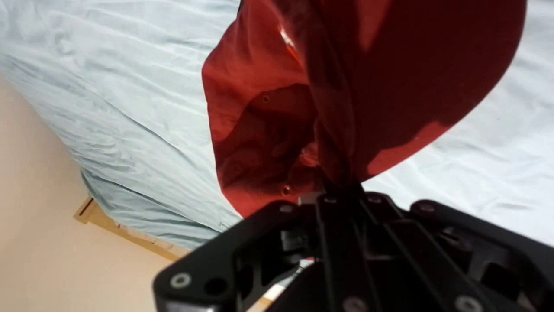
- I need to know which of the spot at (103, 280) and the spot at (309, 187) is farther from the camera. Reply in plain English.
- The spot at (103, 280) is more distant.
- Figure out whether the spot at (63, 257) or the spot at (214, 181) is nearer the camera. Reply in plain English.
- The spot at (214, 181), it seems.
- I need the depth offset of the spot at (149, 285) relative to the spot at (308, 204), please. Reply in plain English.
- Close to 1629 mm.
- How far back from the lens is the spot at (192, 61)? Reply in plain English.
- 569 mm.
